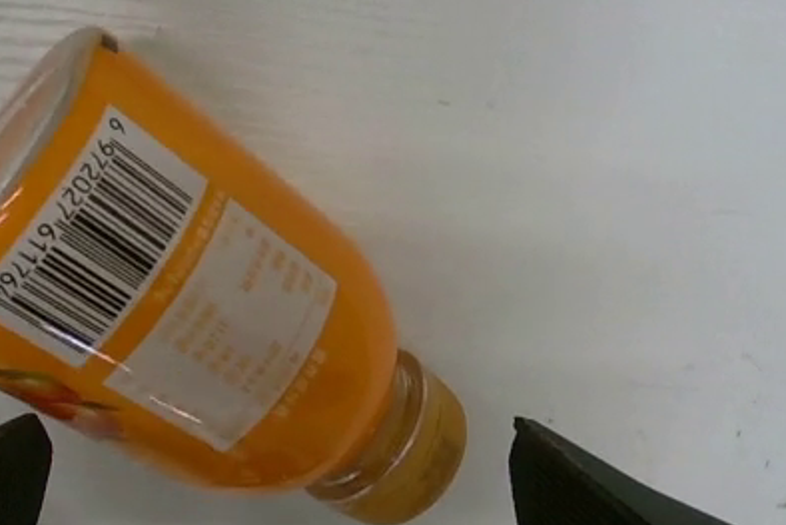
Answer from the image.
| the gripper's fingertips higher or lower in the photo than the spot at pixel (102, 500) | higher |
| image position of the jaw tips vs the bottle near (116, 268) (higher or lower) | lower |
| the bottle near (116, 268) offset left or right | 2.2 cm to the left |
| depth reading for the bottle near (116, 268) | 11.6 cm |
